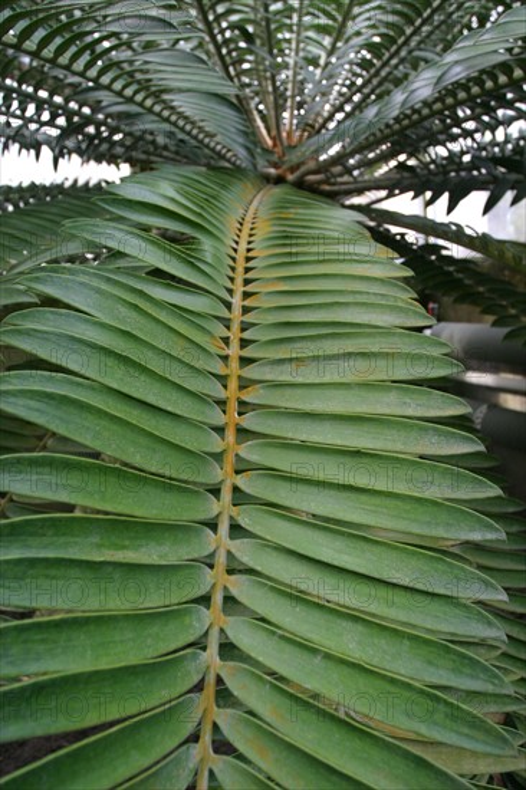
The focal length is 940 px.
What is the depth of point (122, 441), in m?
0.539
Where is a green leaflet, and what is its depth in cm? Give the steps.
Location: (375, 684)
Endpoints: (226, 629), (508, 747)
Apparent span = √((508 - 226)² + (747 - 629)²) = 306 px
Physical span ≈ 16.0 cm
Depth = focal length · physical span / apparent span = 940 · 16.0 / 306 = 49.2 cm
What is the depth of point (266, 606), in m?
0.532
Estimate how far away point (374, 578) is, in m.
0.545
